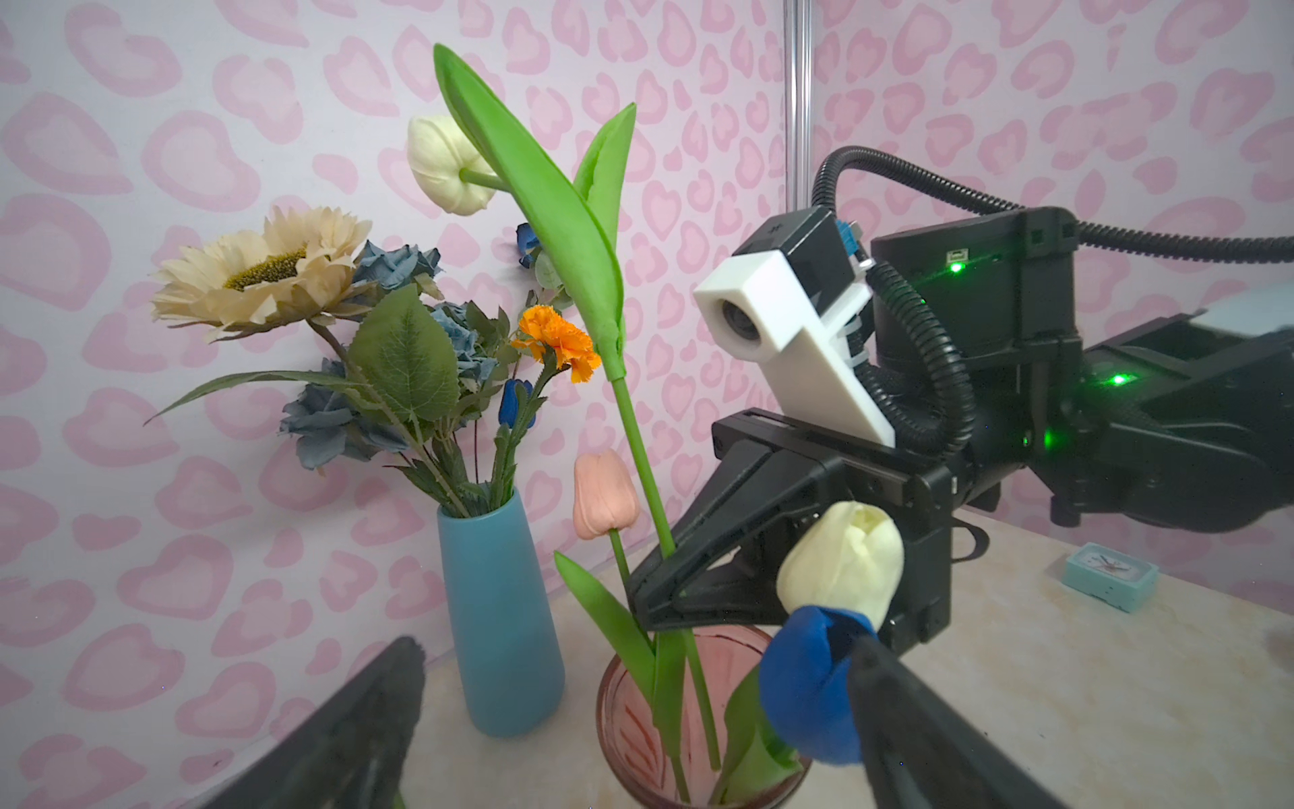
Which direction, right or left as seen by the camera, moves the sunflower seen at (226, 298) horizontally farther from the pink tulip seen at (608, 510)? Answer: Left
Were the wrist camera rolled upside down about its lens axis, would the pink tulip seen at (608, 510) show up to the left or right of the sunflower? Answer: Left
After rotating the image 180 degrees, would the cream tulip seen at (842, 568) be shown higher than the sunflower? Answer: Yes
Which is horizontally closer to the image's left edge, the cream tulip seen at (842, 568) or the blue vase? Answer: The blue vase
